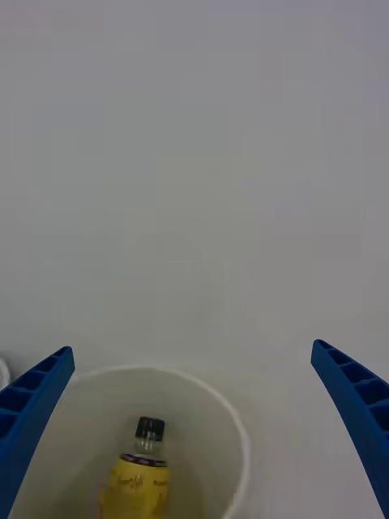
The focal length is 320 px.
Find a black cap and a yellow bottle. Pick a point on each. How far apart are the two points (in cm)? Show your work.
Black cap: pixel (145, 427), depth ≈ 36.0 cm
Yellow bottle: pixel (142, 483), depth ≈ 30.4 cm
Difference across the image ≈ 2.6 cm
Depth difference = 36.0 − 30.4 = 5.6 cm
Total distance = √(difference across the image² + depth difference²) = √(2.6² + 5.6²) = 6.2 cm
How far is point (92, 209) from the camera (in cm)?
35.4
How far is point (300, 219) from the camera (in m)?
0.346
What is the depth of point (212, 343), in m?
0.355
